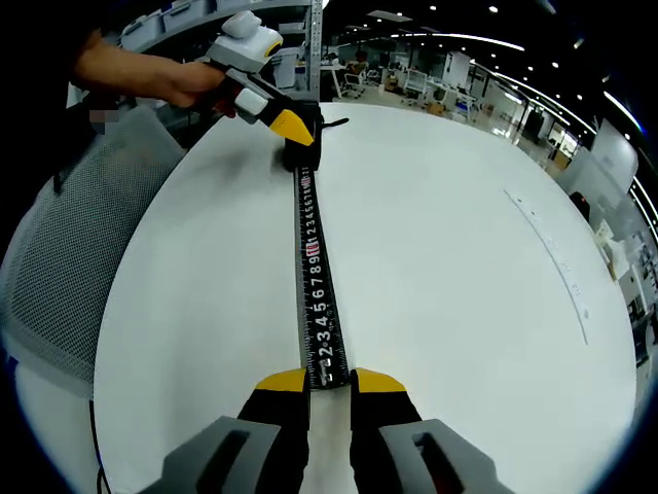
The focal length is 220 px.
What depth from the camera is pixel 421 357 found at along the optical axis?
5.30 inches

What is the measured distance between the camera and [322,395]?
118 mm

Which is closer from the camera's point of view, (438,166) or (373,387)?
(373,387)

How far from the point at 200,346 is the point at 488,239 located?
0.306 metres

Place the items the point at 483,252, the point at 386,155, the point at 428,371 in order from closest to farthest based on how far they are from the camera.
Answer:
the point at 428,371
the point at 483,252
the point at 386,155

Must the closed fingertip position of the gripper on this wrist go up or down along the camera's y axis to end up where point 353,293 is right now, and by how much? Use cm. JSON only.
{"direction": "up", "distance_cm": 3.8}

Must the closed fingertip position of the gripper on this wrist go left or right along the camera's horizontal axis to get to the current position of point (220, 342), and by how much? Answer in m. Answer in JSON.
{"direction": "left", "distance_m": 0.083}

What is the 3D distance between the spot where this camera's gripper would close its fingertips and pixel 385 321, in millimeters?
46

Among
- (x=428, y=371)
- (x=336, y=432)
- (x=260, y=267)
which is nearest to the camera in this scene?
(x=336, y=432)

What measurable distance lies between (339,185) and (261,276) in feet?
0.459

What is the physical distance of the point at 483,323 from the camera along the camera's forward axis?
5.89 inches

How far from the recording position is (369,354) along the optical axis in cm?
13.6

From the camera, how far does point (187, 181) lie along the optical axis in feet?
0.815

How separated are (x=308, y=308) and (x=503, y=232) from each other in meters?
0.266

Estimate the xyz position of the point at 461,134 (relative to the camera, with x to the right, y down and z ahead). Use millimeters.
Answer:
(369, -367, 463)

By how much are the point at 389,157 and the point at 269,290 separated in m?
0.262

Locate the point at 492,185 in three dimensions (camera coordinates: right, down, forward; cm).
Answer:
(28.9, -13.8, 29.5)

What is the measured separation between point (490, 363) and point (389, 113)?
59.3 cm

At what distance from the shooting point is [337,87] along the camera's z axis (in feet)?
9.478

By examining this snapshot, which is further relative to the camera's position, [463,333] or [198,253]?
[198,253]

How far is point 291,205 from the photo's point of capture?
0.711 ft

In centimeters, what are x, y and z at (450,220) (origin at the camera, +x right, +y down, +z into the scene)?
(13.6, -4.8, 22.1)

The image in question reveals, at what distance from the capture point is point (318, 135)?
0.227m

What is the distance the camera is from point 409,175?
0.269 m

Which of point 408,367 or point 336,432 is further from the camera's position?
point 408,367

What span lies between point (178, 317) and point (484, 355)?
0.815 feet

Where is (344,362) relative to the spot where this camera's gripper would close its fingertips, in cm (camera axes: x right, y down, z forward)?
(0.3, -0.6, -1.2)
